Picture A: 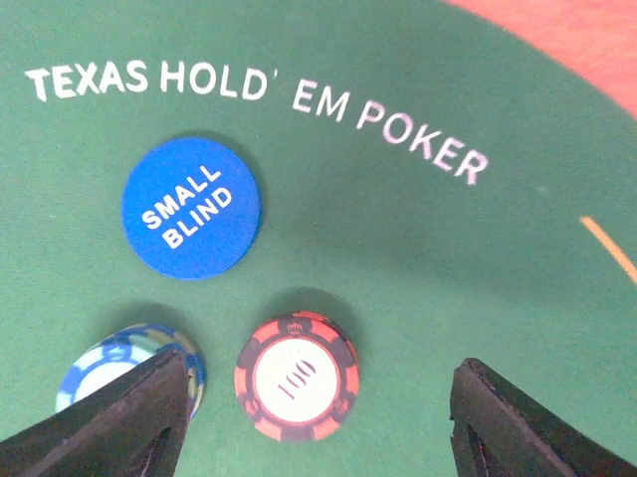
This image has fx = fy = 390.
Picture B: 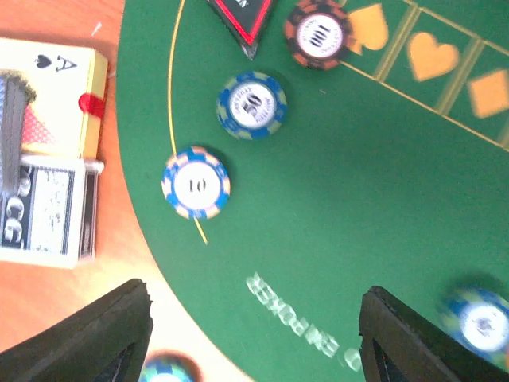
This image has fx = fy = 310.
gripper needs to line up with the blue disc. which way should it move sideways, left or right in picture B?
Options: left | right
right
